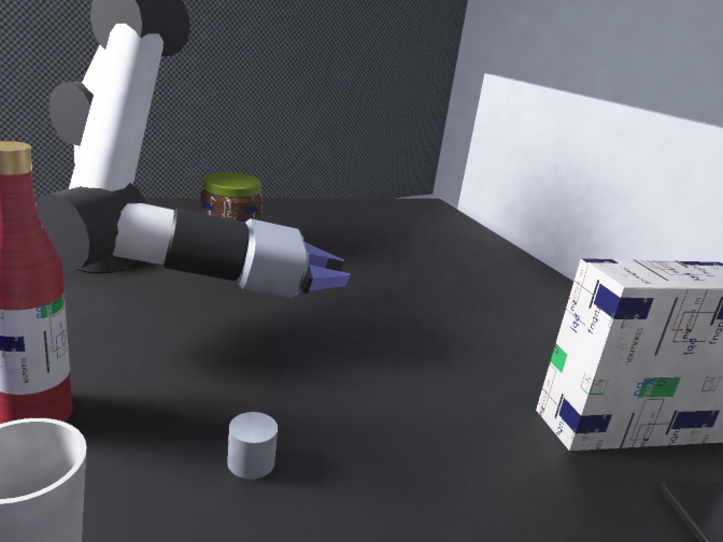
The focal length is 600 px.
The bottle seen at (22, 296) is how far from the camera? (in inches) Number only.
17.0
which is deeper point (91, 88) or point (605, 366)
point (91, 88)
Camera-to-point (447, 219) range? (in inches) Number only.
46.1
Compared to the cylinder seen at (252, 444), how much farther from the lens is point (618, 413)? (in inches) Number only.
3.8
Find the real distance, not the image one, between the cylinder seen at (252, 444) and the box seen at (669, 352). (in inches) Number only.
14.4
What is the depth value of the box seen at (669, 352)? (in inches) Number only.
21.1
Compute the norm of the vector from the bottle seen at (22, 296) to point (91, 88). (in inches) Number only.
13.5
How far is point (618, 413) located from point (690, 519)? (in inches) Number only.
3.9
